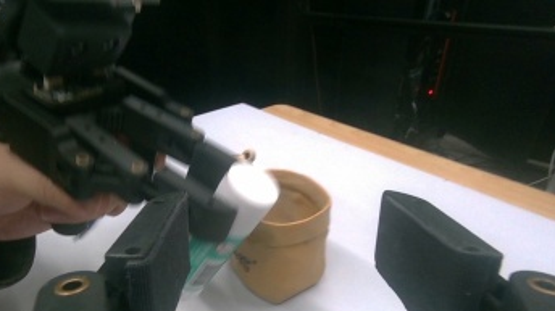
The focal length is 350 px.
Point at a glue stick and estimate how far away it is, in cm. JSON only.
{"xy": [250, 192], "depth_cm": 16.1}
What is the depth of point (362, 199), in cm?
39.1
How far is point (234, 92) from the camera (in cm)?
146.9
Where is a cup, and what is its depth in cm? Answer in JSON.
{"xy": [287, 234], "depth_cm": 23.1}
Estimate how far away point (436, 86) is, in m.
1.93
